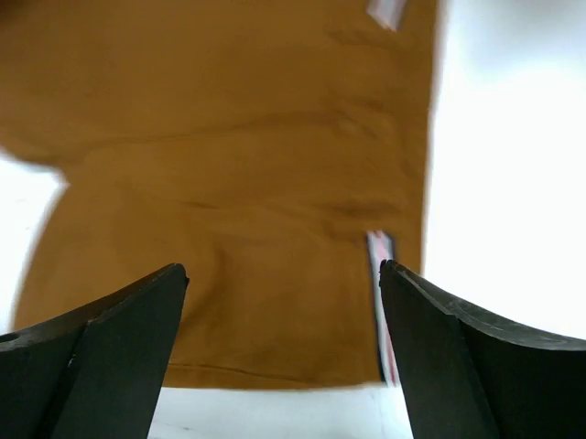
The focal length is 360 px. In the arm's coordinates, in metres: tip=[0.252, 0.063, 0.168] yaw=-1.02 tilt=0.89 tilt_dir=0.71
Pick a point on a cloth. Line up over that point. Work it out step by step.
Cloth: pixel (231, 139)
Going straight down, the gripper lands at: (324, 246)
Error right in the picture ≈ -0.074 m
Error up in the picture ≈ 0.088 m
Picture right, in the arm's axes = (cos(yaw), sin(yaw)) = (cos(-1.02), sin(-1.02)) = (0.523, -0.852)
Picture up, in the arm's axes = (-sin(yaw), cos(yaw)) = (0.852, 0.523)
Move = error right · picture right + error up · picture up = -0.074 · (0.523, -0.852) + 0.088 · (0.852, 0.523) = (0.036, 0.109) m
Goal = tip + move = (0.252, 0.063) + (0.036, 0.109) = (0.288, 0.172) m
Length of the move = √(0.036² + 0.109²) = 0.115 m
Lined up before the move (within 0.02 m)? 0.115 ≥ 0.02, so no
